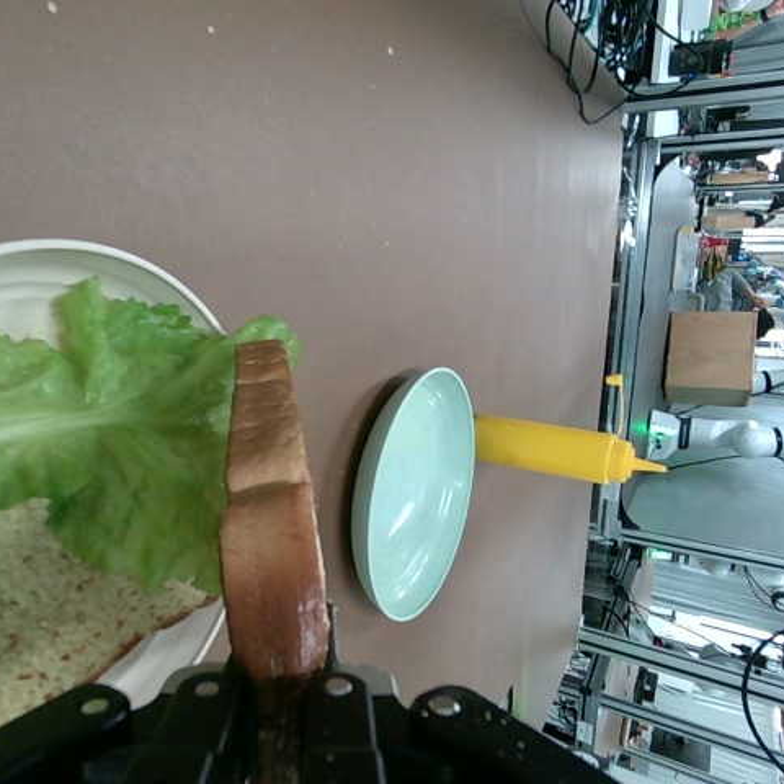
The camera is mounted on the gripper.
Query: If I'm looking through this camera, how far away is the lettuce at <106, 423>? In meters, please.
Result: Approximately 0.215 meters.
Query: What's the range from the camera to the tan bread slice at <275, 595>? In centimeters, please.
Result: About 11.8 centimeters.
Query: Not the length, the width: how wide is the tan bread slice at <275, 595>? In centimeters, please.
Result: My estimate is 1.7 centimeters.
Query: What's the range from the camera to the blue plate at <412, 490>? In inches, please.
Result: Roughly 21.1 inches from the viewpoint.
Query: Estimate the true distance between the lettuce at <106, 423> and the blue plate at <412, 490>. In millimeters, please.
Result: Roughly 359 millimeters.
